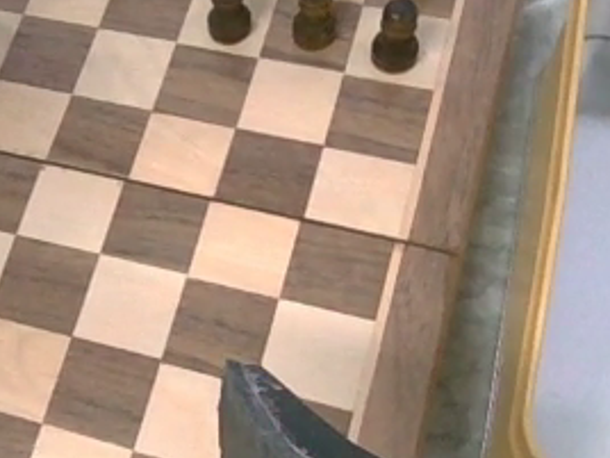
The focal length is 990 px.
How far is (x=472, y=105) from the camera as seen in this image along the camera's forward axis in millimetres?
351

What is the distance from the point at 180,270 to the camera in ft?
1.06

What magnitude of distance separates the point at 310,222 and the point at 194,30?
8.8cm

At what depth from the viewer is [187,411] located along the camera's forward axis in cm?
30.5

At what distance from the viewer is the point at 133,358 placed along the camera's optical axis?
0.31m

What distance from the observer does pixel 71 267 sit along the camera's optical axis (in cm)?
32.4

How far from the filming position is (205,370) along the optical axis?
310mm

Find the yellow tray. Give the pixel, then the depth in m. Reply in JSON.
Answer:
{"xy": [545, 295], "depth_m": 0.291}

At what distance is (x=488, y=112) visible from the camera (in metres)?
0.35

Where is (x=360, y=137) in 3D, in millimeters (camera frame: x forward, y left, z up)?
(346, -17, 30)

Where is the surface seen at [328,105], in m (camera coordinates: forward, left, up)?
(0.351, -0.007, 0.042)

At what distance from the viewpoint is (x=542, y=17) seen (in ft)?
1.30

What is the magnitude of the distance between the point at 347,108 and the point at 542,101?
0.06 m
